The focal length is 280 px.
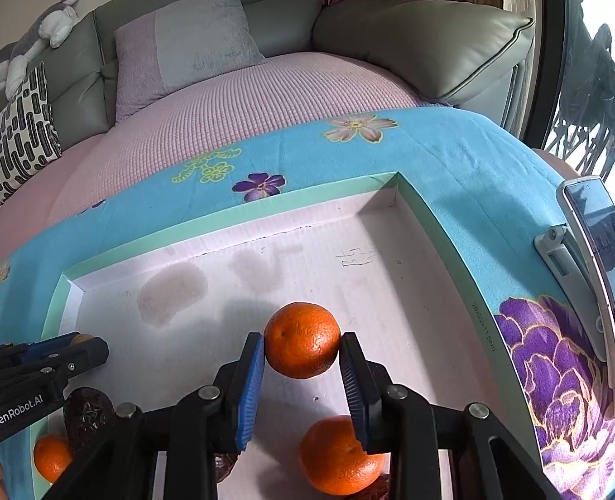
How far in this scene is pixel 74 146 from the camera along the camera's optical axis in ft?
2.038

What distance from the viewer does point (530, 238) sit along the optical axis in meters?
0.166

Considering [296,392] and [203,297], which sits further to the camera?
[203,297]

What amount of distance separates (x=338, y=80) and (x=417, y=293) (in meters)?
0.389

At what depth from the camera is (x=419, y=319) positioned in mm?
143

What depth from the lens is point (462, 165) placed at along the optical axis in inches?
8.80

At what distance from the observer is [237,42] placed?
52.0 cm

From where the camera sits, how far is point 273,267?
18.0 centimetres

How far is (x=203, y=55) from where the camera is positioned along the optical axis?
51.2cm

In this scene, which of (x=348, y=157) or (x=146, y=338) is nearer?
(x=146, y=338)

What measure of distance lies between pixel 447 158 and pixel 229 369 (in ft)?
0.830

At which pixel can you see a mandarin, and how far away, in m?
(301, 339), 0.109 m

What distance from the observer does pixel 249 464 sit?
0.345 feet

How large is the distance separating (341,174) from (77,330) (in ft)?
0.886

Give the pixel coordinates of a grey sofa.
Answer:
(427,44)

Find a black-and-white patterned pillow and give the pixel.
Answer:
(22, 139)

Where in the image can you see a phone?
[608, 248]

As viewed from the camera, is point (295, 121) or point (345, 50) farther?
point (345, 50)

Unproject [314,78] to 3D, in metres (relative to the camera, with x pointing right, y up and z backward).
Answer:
(0.013, 0.295, -0.411)

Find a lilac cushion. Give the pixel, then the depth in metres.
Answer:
[187, 44], 0.495 metres

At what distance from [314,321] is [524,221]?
193mm

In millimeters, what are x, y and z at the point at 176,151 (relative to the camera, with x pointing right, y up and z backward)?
(-184, 142, -345)
